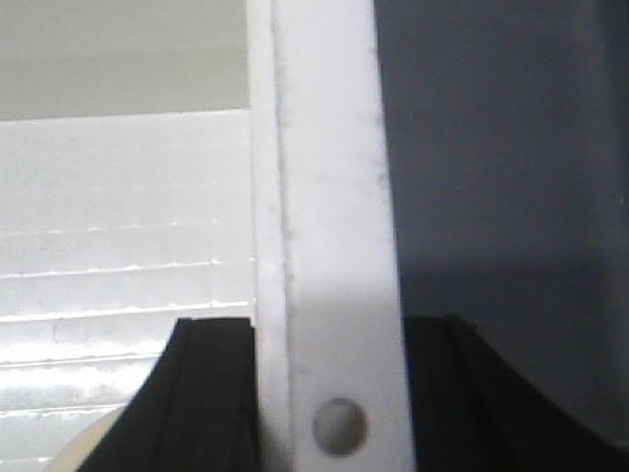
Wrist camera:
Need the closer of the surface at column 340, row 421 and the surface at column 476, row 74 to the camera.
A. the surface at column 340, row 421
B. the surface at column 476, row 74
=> A.
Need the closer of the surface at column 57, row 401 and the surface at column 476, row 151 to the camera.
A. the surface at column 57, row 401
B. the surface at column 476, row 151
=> A.
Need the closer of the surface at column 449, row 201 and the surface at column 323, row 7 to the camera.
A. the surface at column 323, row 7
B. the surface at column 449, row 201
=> A.
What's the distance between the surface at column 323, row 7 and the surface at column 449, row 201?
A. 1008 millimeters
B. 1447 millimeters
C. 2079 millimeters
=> A.
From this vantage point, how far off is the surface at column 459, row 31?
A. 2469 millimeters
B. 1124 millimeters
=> B.
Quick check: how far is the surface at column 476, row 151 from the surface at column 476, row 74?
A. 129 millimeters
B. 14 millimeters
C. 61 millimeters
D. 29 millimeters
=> A.
